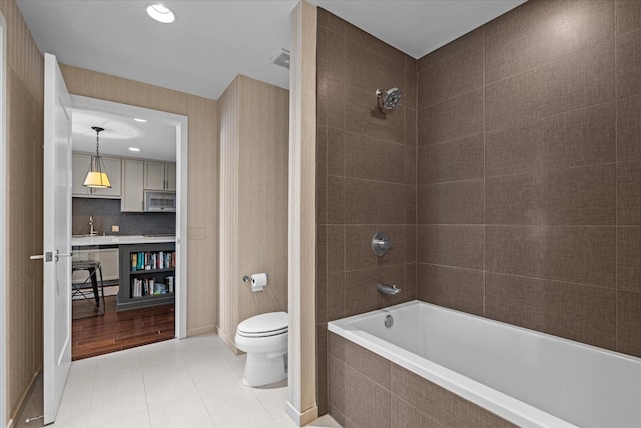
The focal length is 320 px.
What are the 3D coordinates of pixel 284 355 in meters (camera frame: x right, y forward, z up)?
(-0.26, 2.37, -1.05)

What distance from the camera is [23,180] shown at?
198cm

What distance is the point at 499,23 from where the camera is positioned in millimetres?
1963

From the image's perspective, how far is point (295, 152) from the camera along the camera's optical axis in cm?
186

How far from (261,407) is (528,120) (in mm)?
2313

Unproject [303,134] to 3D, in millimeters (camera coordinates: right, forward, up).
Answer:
(-95, 1833, 453)

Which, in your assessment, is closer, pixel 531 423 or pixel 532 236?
pixel 531 423

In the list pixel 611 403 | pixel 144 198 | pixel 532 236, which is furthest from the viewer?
pixel 144 198

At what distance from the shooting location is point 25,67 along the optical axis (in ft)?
6.49

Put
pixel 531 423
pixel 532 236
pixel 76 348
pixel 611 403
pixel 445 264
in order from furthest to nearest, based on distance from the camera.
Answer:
1. pixel 76 348
2. pixel 445 264
3. pixel 532 236
4. pixel 611 403
5. pixel 531 423

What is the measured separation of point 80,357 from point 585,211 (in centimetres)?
369

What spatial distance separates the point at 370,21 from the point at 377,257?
1.52 meters

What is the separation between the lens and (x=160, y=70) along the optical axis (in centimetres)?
265

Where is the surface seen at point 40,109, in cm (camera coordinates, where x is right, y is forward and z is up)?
(-200, 228, 74)

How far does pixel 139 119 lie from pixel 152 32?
1.04m

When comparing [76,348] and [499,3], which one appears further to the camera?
[76,348]

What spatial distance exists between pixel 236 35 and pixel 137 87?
49.7 inches

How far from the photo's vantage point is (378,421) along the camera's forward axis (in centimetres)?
155

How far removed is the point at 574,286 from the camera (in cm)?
166

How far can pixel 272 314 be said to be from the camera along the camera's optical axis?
2.57m

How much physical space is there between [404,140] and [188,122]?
2.06m

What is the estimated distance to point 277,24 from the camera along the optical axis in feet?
6.72

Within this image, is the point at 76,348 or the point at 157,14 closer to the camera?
the point at 157,14
